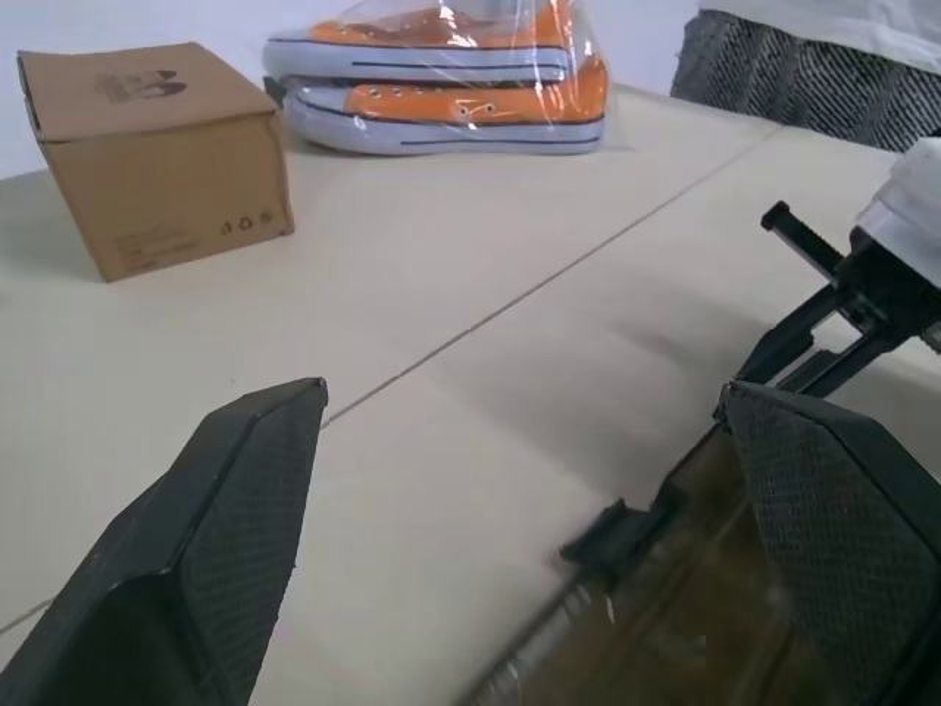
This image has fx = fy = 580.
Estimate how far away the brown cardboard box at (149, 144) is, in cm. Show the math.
Physical size ~ 12.2 cm
Endpoints: (51, 171), (277, 111)
Apparent size = sqrt((277 - 51)**2 + (171 - 111)**2) = 234 px
Distance = focal length * physical size / apparent size = 580 * 12.2 / 234 = 30.2 cm
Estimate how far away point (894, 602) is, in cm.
6.1
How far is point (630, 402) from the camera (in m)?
0.27
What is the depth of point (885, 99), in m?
0.64
